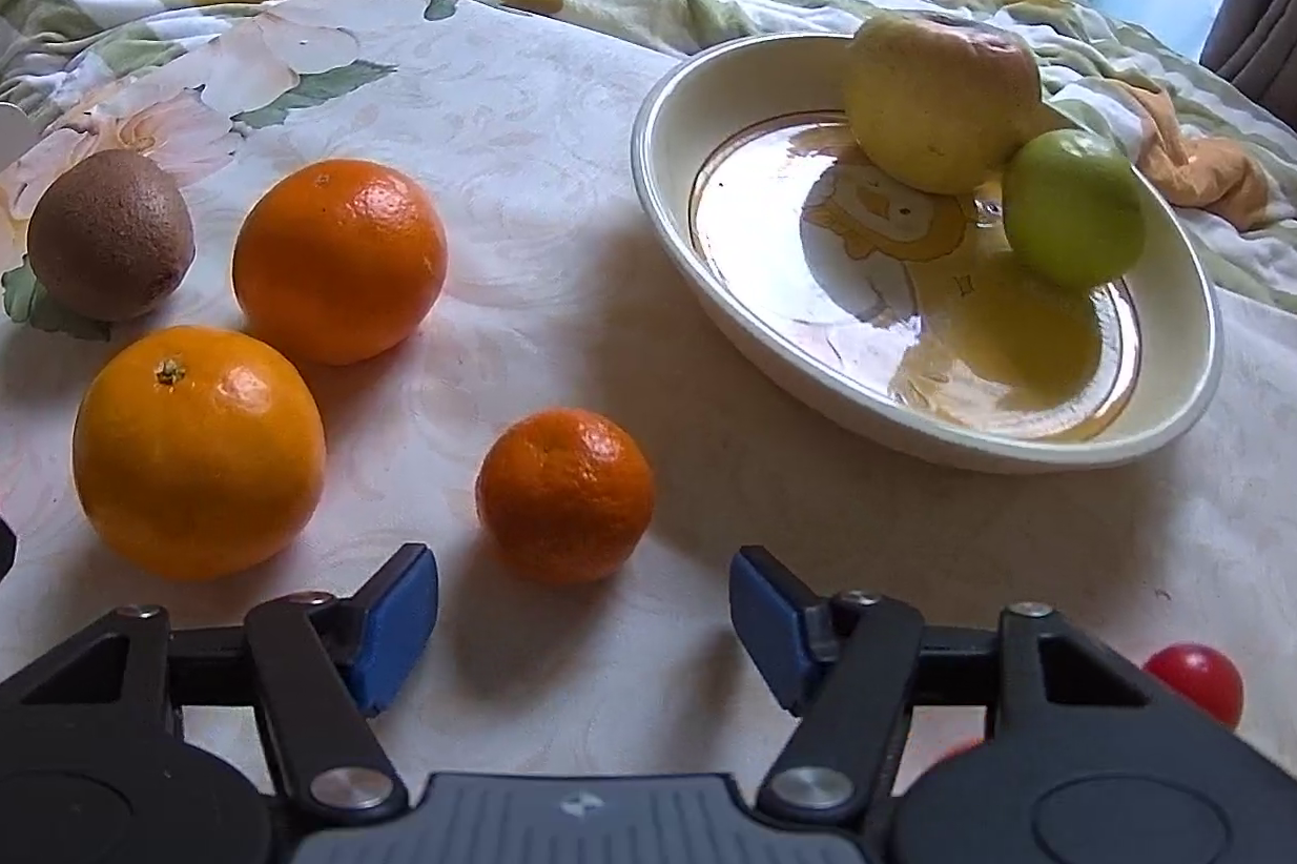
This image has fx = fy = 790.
Suppose the photo is turned upside down. Does the green fruit at [1071, 217] end up nearer the bottom than the mandarin at [564, 493]? -> Yes.
If x increases rightward in the image, is the image x of the mandarin at [564, 493] minus the image x of the yellow apple positive or negative? -> Negative.
Would the yellow apple be in the half of this photo touching the neighbouring image if the neighbour went on the left? -> No.
Suppose the mandarin at [564, 493] and the green fruit at [1071, 217] swapped positions. From the camera's view, which side of the green fruit at [1071, 217] would the mandarin at [564, 493] sit on, right or left? -> Right.
